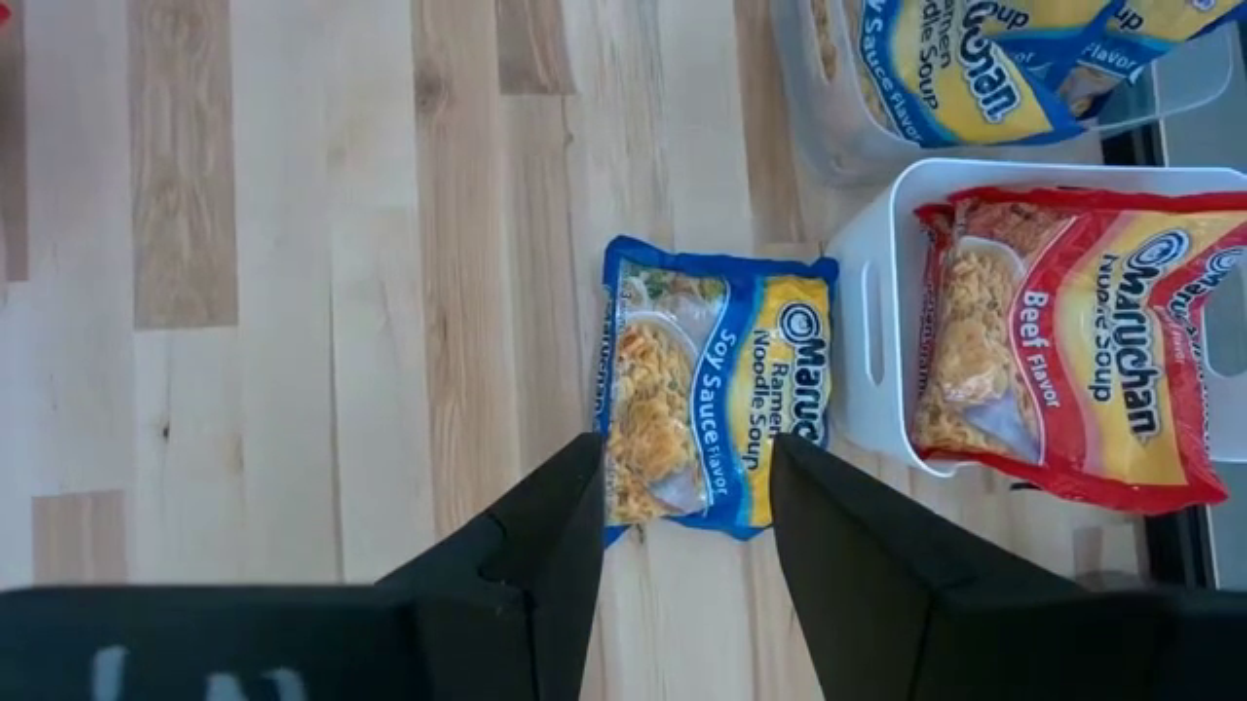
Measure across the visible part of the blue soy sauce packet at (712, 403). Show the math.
True size ≈ 13.6 cm
Edge pixels: (705, 528), (721, 256)
Size in pixels = √((721 − 705)² + (528 − 256)²) = 272 px
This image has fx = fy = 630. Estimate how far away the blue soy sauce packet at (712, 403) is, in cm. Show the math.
Distance from the camera = focal length × true size ÷ size in pixels = 630 × 13.6 ÷ 272 = 31.5 cm
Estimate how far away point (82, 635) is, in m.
0.04
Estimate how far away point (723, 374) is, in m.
0.30
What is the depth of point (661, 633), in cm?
32.4
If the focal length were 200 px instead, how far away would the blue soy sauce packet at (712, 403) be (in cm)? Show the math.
Distance from the camera = focal length × true size ÷ size in pixels = 200 × 13.6 ÷ 272 = 10.0 cm
